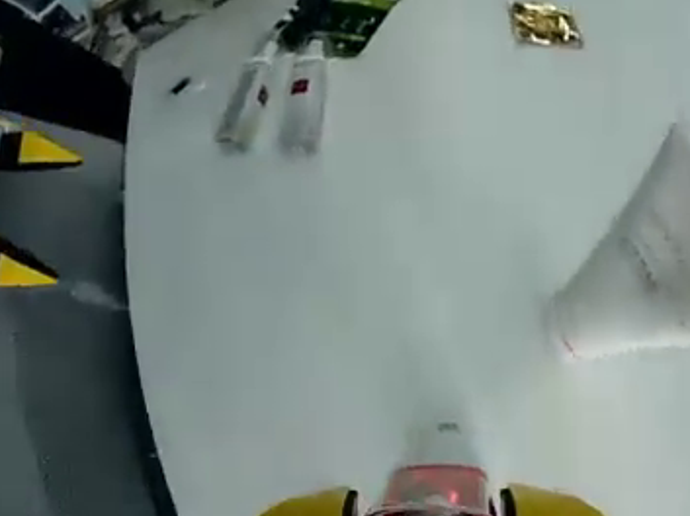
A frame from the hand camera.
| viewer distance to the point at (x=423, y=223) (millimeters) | 286 |
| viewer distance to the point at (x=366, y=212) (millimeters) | 300 |
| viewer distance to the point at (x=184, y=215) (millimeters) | 349 |
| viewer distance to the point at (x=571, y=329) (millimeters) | 187 |
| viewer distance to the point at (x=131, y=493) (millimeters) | 274 |
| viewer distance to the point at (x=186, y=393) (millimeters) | 300 |
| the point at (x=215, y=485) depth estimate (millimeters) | 272 |
